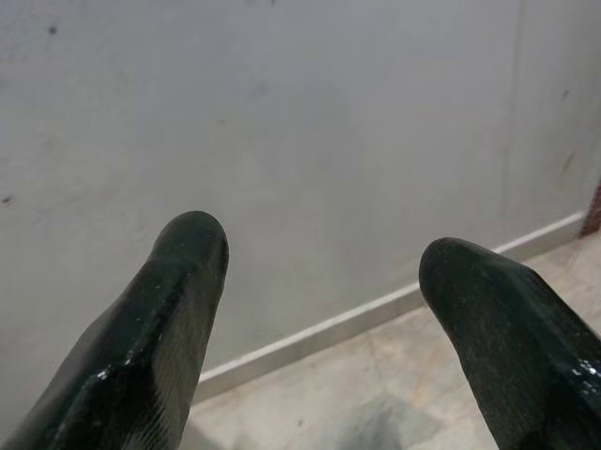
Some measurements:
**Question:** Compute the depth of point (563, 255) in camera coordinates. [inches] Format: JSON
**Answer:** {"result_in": 41.9}

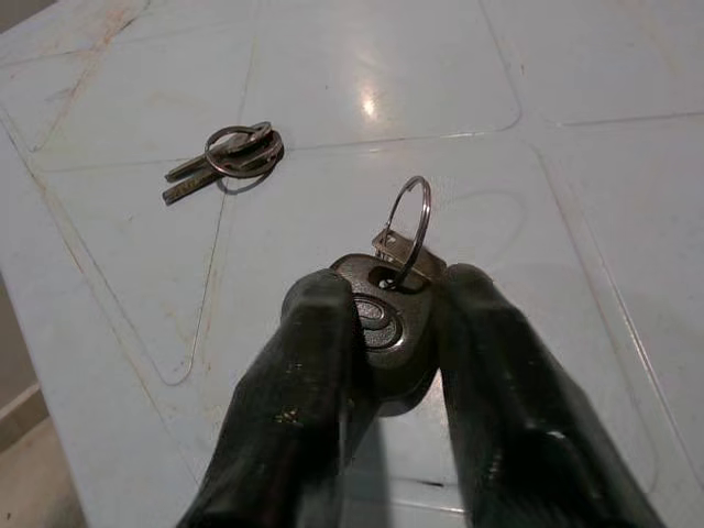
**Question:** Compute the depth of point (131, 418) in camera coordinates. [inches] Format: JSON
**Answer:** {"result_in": 4.8}

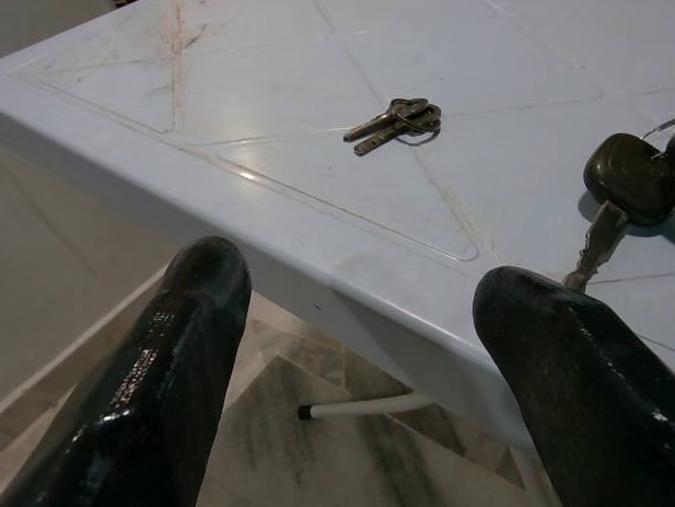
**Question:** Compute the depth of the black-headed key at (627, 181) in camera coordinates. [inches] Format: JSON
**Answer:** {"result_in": 6.4}

